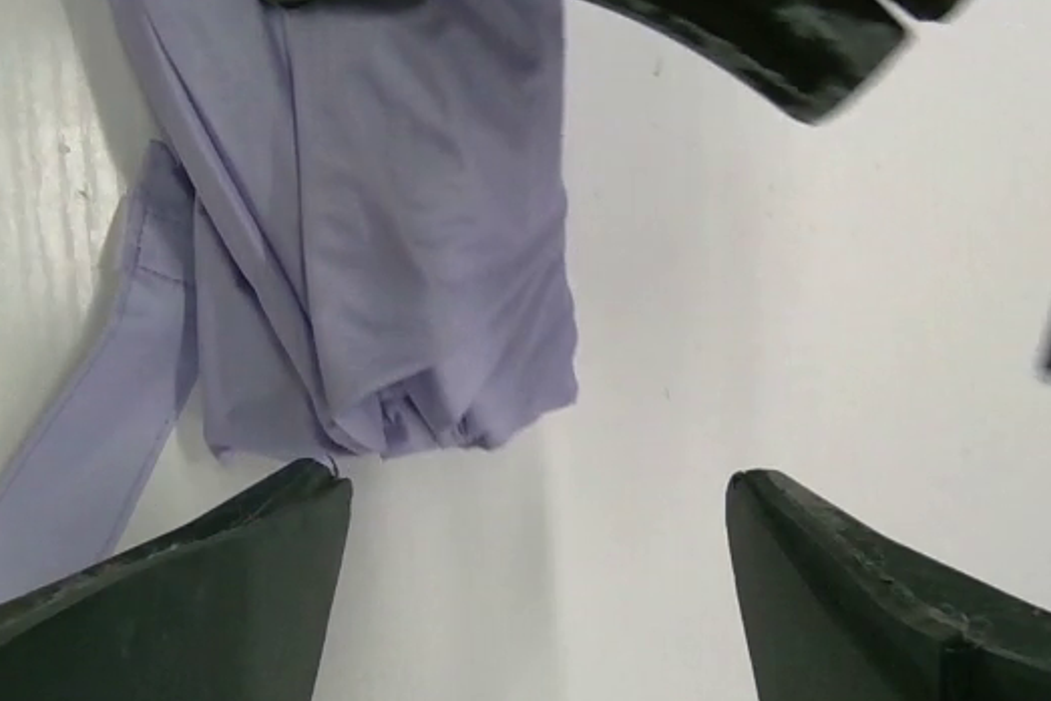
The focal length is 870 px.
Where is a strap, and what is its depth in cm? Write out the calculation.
Location: (63, 501)
Opposite edges: (58, 394), (163, 445)
Apparent size = √((163 - 58)² + (445 - 394)²) = 117 px
Real size ≈ 2.5 cm
Distance = focal length × real size / apparent size = 870 × 2.5 / 117 = 18.6 cm
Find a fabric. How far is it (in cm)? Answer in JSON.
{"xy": [346, 280], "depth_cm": 16.9}
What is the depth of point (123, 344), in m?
0.198
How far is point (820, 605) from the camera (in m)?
0.101
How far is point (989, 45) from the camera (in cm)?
40.7
